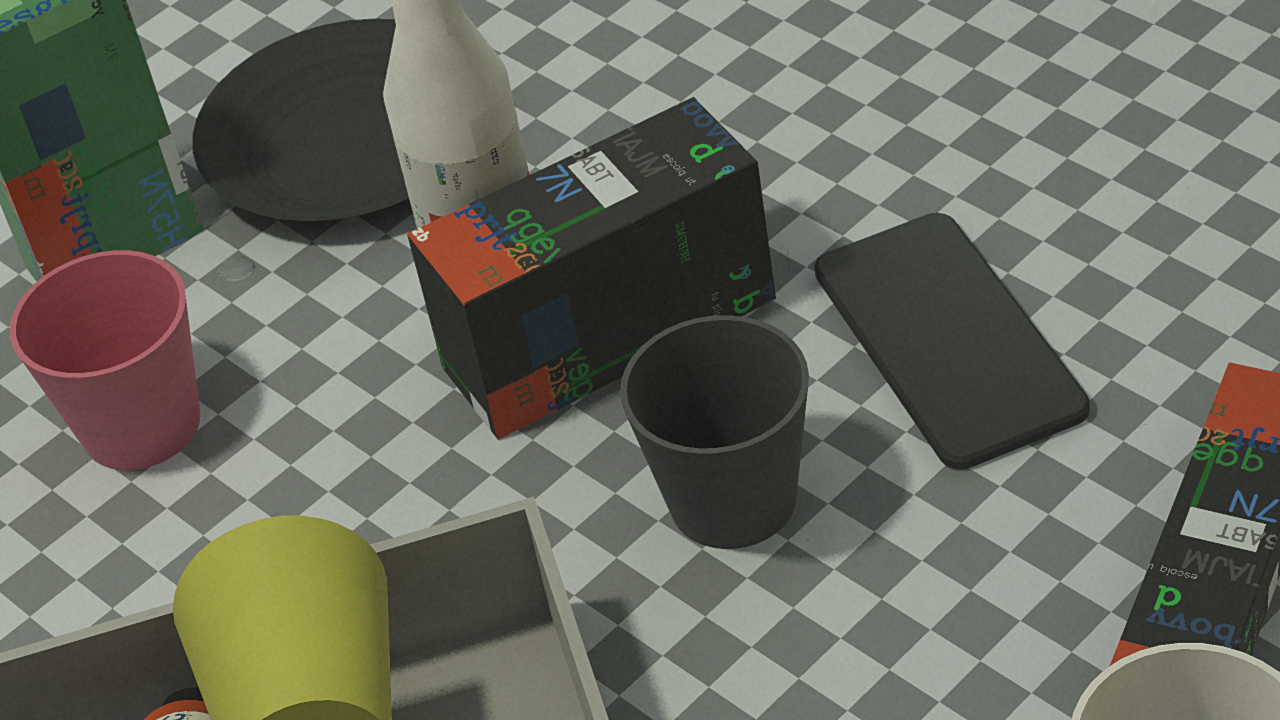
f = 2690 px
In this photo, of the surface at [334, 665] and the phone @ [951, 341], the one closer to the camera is the surface at [334, 665].
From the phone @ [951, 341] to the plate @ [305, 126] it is 1.3 ft.
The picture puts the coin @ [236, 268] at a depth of 4.6 ft.
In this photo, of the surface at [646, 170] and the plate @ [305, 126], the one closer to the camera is the surface at [646, 170].
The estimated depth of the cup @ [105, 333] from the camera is 4.4 ft.
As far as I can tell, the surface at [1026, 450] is 4.1 ft from the camera.
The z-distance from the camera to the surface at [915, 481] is 4.1 ft.
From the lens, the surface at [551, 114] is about 4.8 ft away.
